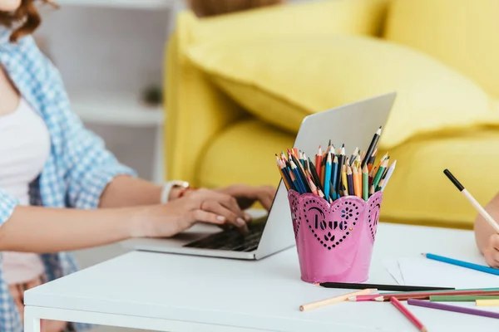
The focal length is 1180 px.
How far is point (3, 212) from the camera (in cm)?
165.6
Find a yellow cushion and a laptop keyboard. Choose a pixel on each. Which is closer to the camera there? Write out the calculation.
Yellow cushion: pixel (342, 80), depth ≈ 231.6 cm
Laptop keyboard: pixel (233, 239), depth ≈ 170.9 cm
Comparison: 170.9 < 231.6
Closer: laptop keyboard
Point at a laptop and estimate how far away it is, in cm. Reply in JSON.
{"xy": [279, 214], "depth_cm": 157.8}
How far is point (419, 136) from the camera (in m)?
2.34
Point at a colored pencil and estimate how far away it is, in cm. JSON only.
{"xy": [380, 287], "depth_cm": 141.3}
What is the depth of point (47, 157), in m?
2.05
